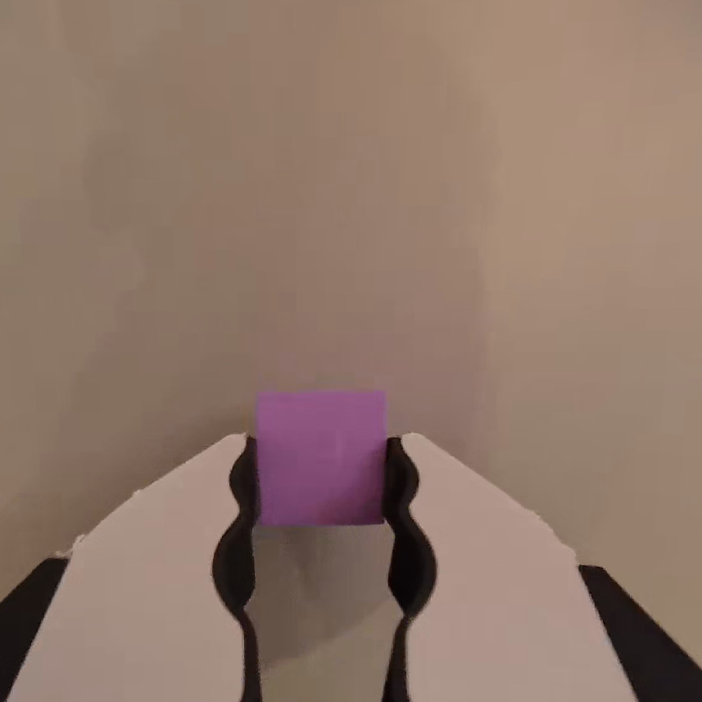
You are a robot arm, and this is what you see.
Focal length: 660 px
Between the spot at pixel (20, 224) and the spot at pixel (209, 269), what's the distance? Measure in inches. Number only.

1.8

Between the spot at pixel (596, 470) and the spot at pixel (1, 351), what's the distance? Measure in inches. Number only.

6.3

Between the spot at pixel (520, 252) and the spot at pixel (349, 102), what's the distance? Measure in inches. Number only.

2.2

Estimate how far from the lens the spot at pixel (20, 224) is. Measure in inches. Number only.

6.5

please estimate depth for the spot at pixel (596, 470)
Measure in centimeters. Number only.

18.2

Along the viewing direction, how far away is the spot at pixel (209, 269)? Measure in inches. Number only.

6.8

